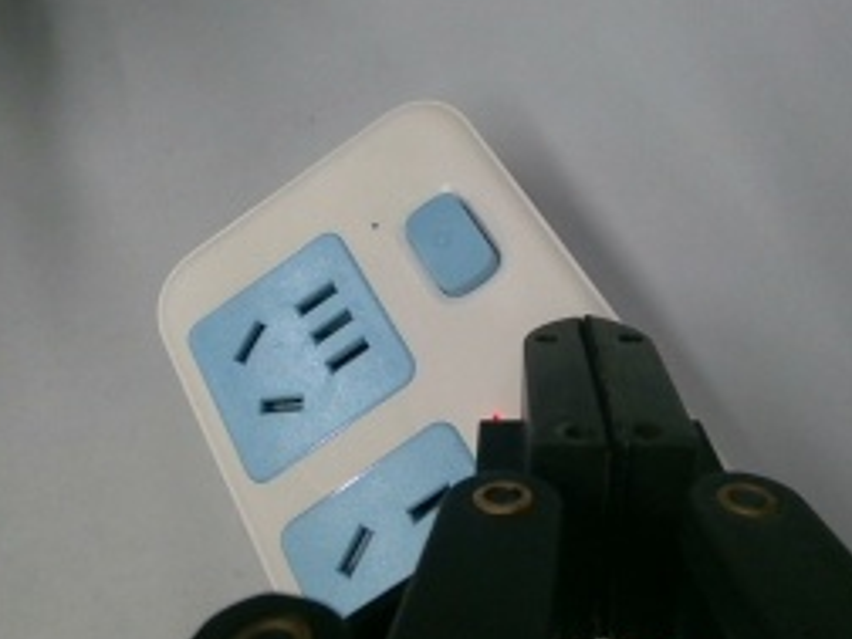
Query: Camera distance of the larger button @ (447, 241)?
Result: I'd estimate 12.5 centimeters.
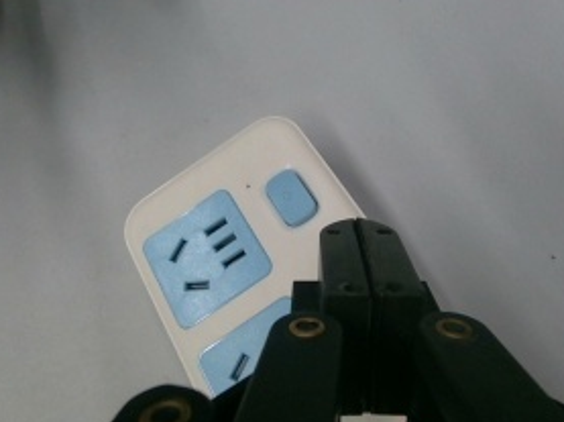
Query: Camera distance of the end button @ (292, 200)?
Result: I'd estimate 13.8 centimeters.
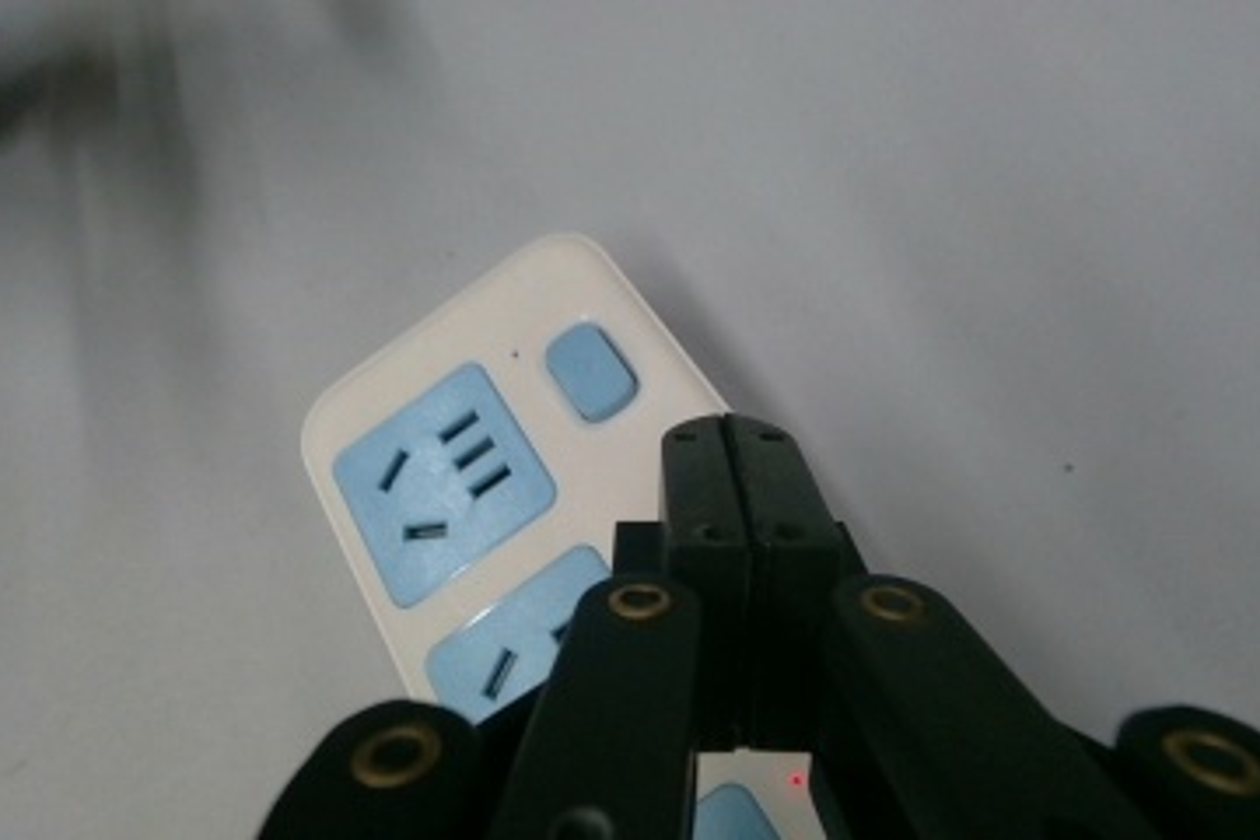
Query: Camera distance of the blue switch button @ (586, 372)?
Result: I'd estimate 13.4 centimeters.
